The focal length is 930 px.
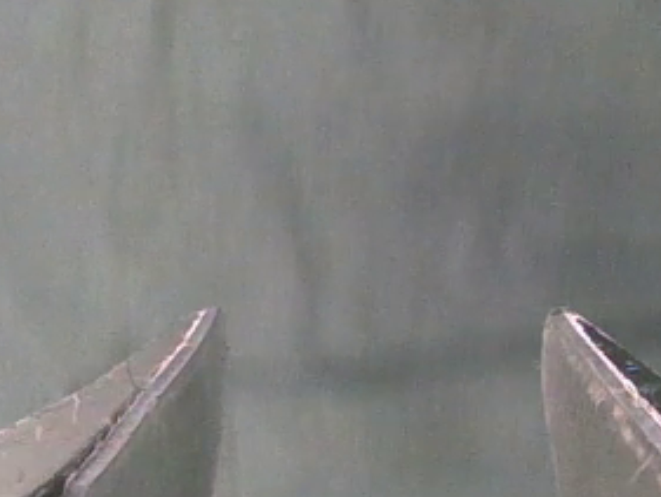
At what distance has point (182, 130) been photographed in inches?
9.11

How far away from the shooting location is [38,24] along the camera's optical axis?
0.787 feet

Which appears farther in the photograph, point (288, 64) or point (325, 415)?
point (325, 415)

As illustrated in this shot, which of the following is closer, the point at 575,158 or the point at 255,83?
the point at 575,158

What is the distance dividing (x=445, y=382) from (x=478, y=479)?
0.085 ft

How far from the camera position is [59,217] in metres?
0.255

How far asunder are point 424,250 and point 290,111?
0.045 metres

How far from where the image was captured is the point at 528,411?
0.706ft

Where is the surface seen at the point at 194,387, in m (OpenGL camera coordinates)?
(-0.018, -0.019, -0.126)

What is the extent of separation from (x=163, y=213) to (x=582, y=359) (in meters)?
0.145

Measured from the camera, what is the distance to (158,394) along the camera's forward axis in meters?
0.108

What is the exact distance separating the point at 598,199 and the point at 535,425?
2.23 inches

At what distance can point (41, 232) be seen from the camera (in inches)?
10.19

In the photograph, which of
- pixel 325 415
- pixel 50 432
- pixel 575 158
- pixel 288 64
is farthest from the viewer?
pixel 325 415

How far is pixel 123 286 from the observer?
0.253 metres

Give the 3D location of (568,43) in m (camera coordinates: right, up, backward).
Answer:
(0.049, 0.042, -0.188)

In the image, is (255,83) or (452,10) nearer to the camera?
(452,10)

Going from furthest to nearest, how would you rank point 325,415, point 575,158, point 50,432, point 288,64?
point 325,415 → point 288,64 → point 575,158 → point 50,432

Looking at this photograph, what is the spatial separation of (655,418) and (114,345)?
189 mm

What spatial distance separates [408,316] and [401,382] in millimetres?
18

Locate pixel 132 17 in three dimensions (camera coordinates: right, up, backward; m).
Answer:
(-0.048, 0.056, -0.228)

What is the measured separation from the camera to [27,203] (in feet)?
0.846

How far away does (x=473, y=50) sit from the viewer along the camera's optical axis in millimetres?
196
